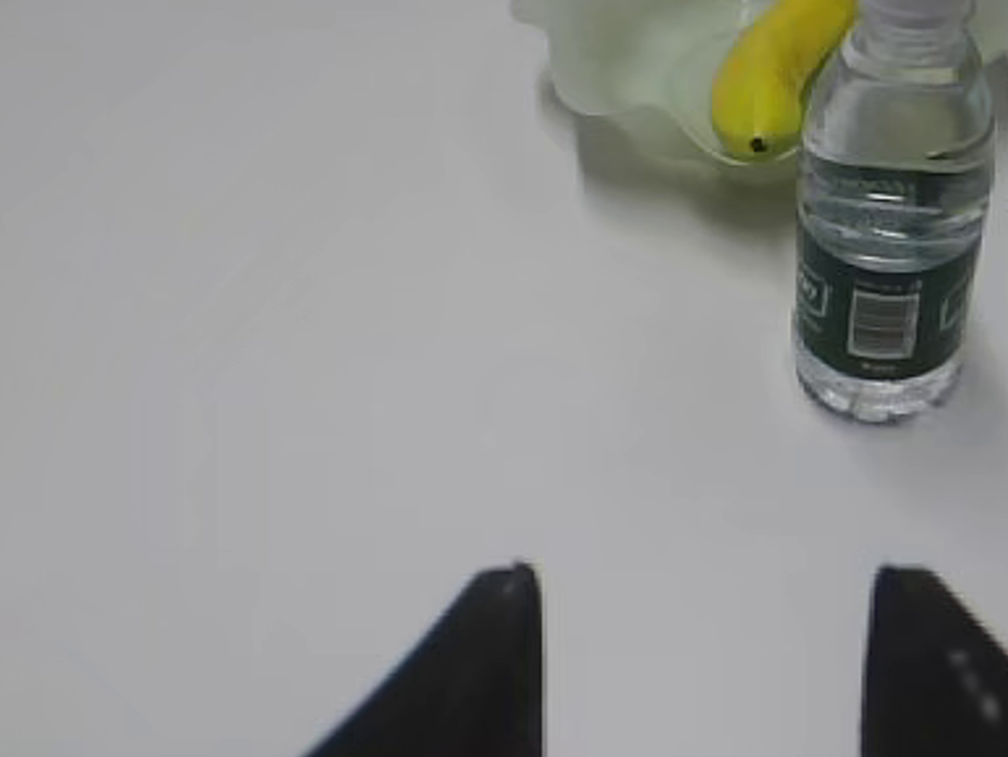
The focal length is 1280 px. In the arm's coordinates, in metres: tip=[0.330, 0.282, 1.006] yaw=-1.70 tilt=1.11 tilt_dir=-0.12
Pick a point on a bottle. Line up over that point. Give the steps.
Bottle: at (899, 124)
Going straight down, the gripper lands: below the picture
Error right in the picture ≈ 0.055 m
Error up in the picture ≈ 0.216 m
Picture right, in the arm's axes = (cos(yaw), sin(yaw)) = (cos(-1.70), sin(-1.70)) = (-0.129, -0.992)
Picture up, in the arm's axes = (-sin(yaw), cos(yaw)) = (0.992, -0.129)
Move = error right × picture right + error up × picture up = 0.055 × (-0.129, -0.992) + 0.216 × (0.992, -0.129) = (0.207, -0.082) m
Goal = tip + move = (0.330, 0.282) + (0.207, -0.082) = (0.537, 0.200) m
Distance to move = √(0.207² + (-0.082)²) = 0.223 m
Lined up to begin with (within 0.02 m)? 0.223 ≥ 0.02, so no
